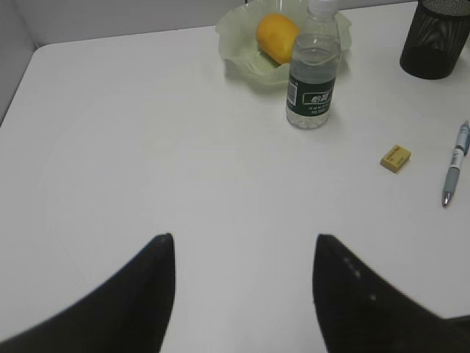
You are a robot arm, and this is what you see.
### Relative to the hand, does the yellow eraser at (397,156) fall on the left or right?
Right

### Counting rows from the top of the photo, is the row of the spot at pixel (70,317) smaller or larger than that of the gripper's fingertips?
Larger

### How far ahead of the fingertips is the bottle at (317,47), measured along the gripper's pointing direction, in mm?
Roughly 330 mm

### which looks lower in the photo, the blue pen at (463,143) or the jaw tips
The jaw tips

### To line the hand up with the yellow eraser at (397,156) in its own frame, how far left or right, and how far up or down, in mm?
Right 191 mm / down 72 mm

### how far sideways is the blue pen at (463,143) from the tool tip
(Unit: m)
Right 0.281 m

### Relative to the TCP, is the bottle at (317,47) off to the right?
Yes

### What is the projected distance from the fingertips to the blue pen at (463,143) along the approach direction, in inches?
Roughly 13.3 in

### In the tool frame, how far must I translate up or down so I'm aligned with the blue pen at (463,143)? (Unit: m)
Down 0.065 m

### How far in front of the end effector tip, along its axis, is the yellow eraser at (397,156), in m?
Roughly 0.313 m

